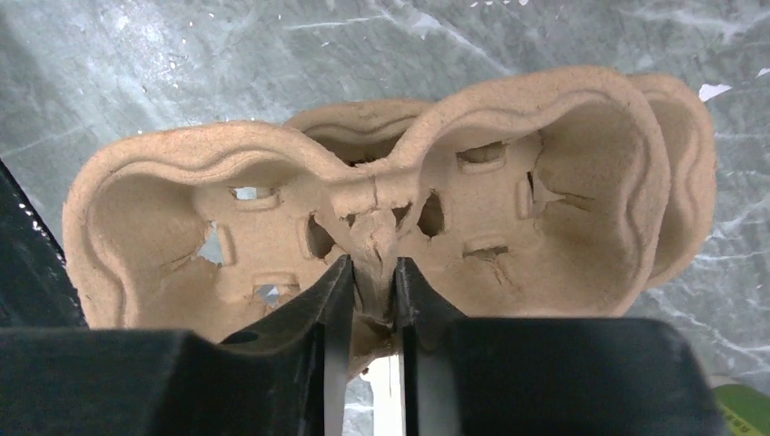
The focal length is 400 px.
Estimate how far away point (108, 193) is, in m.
0.128
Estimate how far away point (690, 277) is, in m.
0.279
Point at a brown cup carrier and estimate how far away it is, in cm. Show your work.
Pixel: (533, 183)
Edge pixels: (73, 281), (714, 179)
Apparent span = sqrt((714 - 73)^2 + (281 - 179)^2) = 649 px
Real span ≈ 25.6 cm
Distance from the camera = focal length * real span / apparent span = 400 * 25.6 / 649 = 15.8 cm
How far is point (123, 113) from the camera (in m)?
0.231
